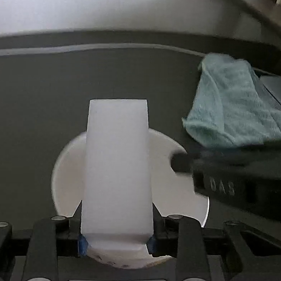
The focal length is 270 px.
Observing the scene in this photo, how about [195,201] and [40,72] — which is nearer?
[195,201]

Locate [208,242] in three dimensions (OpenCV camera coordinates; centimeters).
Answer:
(2.5, 3.8, 9.1)

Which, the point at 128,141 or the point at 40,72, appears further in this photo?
the point at 40,72

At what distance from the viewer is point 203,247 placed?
7.9cm

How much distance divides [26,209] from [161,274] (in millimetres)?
123

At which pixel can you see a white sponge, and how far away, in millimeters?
[117,167], 108 millimeters

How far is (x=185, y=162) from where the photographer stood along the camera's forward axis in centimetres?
19.8

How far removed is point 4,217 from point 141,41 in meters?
0.37

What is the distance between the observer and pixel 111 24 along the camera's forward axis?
457mm

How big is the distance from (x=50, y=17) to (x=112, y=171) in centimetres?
39.7

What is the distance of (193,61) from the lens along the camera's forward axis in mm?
449

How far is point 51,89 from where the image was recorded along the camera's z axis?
12.30 inches

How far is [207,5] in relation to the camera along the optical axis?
0.50m

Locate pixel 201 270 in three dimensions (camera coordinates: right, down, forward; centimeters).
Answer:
(1.7, 3.6, 6.6)

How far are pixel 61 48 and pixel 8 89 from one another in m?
0.12

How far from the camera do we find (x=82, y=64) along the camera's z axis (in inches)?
14.34

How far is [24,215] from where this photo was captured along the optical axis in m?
0.20

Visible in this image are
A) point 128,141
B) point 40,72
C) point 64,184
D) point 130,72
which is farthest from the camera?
point 130,72
